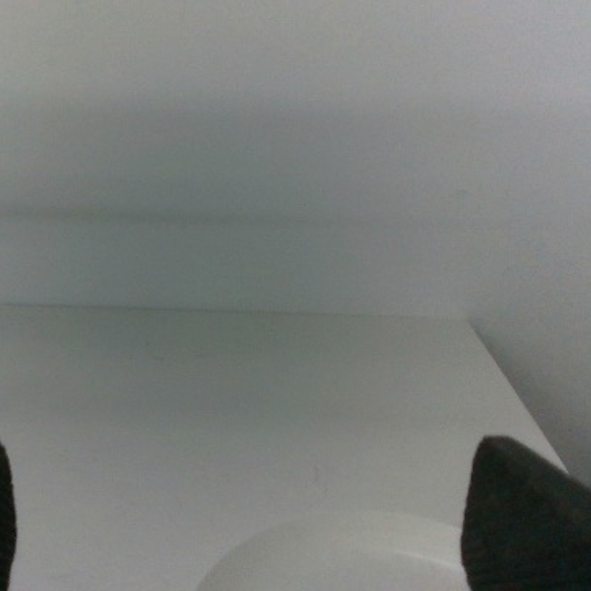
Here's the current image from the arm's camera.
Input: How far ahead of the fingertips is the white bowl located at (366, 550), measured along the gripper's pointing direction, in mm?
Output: The white bowl located at (366, 550): 207 millimeters.
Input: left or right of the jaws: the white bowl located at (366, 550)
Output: I'm going with right.
